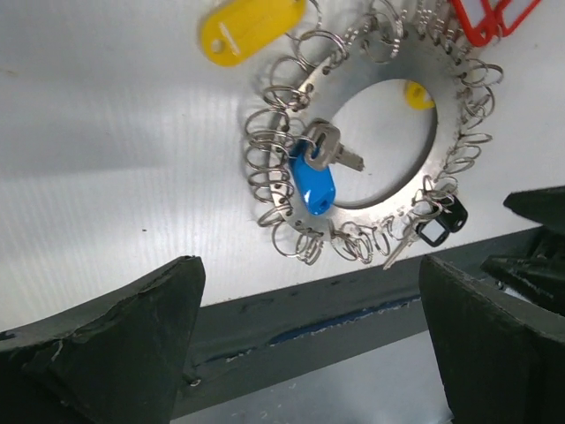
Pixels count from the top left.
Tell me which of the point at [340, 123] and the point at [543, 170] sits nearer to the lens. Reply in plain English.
It looks like the point at [340, 123] is nearer.

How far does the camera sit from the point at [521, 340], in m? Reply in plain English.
That's 0.072m.

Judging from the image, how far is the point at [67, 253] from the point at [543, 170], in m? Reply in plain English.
0.370m

